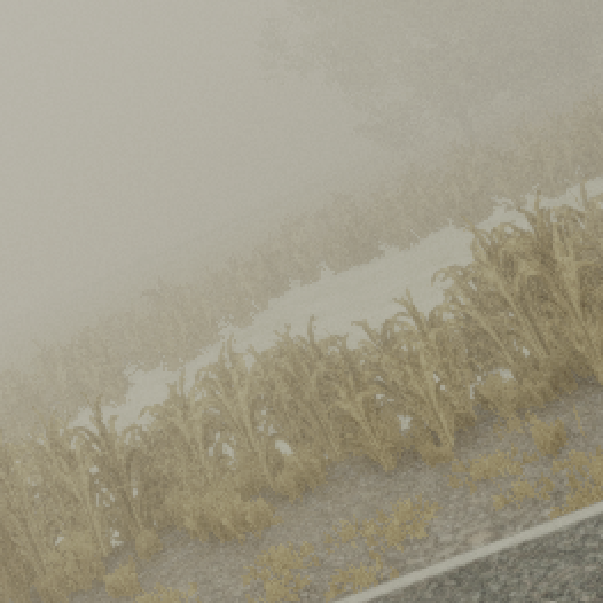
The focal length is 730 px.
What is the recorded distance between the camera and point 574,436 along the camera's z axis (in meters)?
7.97

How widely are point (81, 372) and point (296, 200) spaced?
34850 mm

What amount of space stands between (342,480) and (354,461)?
1.37 ft

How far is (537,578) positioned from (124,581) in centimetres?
418

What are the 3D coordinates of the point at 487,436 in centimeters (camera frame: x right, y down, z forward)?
(181, 136, 860)

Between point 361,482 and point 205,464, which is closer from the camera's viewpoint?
point 361,482

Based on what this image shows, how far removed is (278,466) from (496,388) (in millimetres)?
2866

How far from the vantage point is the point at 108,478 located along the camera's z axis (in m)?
9.28

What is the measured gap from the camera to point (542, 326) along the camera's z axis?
929 centimetres

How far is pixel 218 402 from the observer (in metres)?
10.0

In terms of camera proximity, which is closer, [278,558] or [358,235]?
[278,558]

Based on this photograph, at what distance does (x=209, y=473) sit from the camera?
976 cm

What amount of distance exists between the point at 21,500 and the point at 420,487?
4797mm

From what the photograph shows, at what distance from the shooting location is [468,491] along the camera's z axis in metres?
7.66

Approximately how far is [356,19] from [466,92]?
262 inches

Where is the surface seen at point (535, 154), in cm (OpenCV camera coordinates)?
(568, -387, 2036)

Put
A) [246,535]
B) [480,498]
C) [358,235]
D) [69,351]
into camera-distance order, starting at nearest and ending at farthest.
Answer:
[480,498], [246,535], [69,351], [358,235]

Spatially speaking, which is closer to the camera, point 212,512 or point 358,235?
point 212,512

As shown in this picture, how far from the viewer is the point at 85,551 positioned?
27.4 feet

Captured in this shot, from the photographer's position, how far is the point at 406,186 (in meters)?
22.7

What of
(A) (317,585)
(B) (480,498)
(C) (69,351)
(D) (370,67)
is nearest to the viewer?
(A) (317,585)

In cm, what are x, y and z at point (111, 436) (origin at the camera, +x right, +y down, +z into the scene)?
(-250, 173, 938)

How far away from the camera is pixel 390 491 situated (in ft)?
26.9
